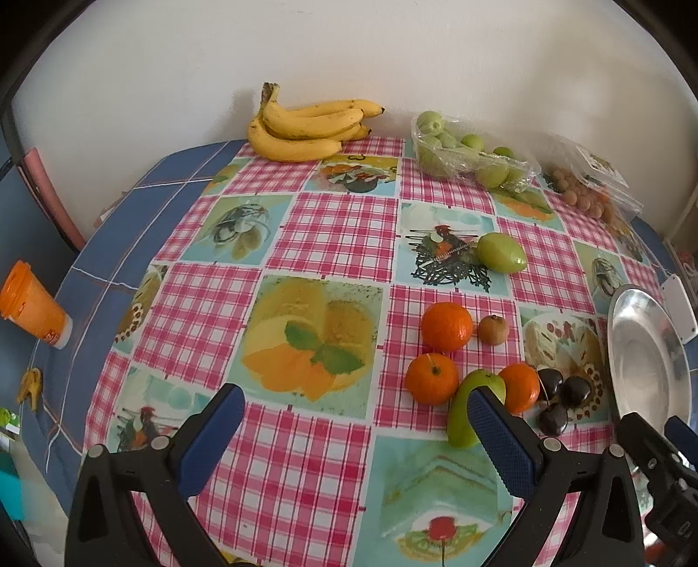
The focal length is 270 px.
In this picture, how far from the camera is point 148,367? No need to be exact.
20 cm
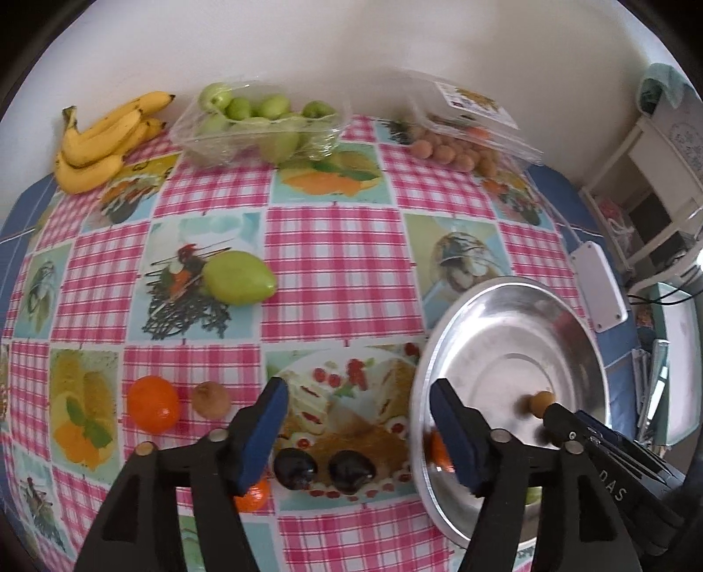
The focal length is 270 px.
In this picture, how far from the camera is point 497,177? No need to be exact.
32 cm
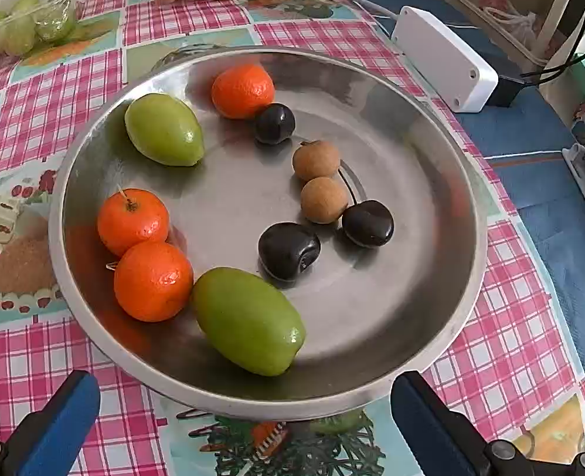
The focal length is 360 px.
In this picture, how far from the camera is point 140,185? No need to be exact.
20 cm
